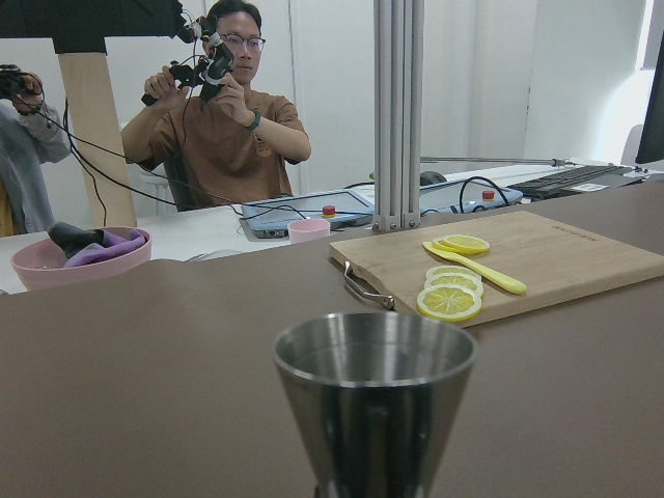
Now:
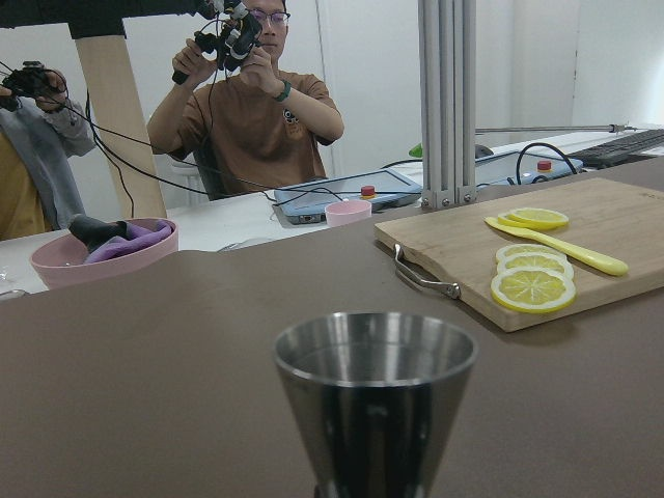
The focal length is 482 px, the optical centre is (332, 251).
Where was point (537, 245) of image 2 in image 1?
[460, 267]
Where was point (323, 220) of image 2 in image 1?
[286, 235]
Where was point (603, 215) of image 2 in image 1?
[519, 244]
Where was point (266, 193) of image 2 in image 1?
[233, 207]
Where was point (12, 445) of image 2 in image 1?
[18, 415]
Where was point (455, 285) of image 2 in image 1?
[391, 298]
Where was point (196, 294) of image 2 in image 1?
[171, 298]
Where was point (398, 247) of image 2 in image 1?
[348, 264]
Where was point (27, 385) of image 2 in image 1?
[24, 369]
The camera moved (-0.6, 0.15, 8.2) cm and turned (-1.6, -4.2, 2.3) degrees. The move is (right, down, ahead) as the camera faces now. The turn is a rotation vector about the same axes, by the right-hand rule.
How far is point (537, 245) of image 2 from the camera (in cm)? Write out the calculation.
In image 1: (460, 267)
Lens distortion: small
Without the rotation = (460, 267) rotated by (1.6, 4.2, -2.3) degrees = (499, 248)
Disparity in x = 499 - 537 = -38 px
Pixels from centre = 499 - 332 = 167 px
Depth = (focal length · move right - pixels from centre · move ahead) / disparity = (482 · (-0.6) - 167 · 8.2) / (-38) = (-289.2 - 1369.4) / (-38) = -1658.6 / (-38) = 43.6 cm
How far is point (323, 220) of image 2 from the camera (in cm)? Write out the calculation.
In image 1: (286, 235)
Lens distortion: small
Without the rotation = (286, 235) rotated by (1.6, 4.2, -2.3) degrees = (321, 223)
Disparity in y = 223 - 220 = 3 px, too small to triangulate
Estimated depth ≈ 97.5 cm
